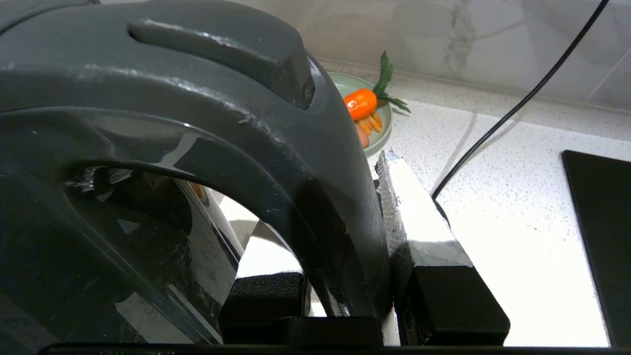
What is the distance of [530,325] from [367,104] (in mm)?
347

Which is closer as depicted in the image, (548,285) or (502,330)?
(502,330)

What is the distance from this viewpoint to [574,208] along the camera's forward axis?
432mm

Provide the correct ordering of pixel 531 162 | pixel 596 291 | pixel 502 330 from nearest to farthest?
pixel 502 330 < pixel 596 291 < pixel 531 162

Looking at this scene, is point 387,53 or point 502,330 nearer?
point 502,330

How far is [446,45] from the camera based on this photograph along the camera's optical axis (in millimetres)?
491

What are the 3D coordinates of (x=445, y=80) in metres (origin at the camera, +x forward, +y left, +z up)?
(0.536, -0.219, 0.174)

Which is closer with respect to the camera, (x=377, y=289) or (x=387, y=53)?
(x=377, y=289)

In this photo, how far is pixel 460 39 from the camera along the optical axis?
0.483 metres

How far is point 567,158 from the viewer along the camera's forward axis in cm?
47.9

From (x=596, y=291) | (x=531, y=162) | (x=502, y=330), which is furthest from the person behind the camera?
(x=531, y=162)

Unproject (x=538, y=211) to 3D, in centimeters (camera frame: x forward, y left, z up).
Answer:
(42.8, -30.2, -3.9)

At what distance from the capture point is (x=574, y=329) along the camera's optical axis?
340 mm

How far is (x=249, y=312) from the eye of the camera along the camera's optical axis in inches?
2.78

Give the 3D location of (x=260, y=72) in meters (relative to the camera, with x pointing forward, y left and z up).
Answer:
(0.062, 0.011, 0.021)

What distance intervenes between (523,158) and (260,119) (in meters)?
0.535

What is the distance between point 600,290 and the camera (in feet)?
1.185

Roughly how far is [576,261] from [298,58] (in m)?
0.469

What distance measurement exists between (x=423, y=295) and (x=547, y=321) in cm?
37.9

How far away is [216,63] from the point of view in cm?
6.1

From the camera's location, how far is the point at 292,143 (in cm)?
6.2

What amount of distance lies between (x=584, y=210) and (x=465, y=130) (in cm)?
19.5

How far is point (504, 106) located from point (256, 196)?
22.32 inches
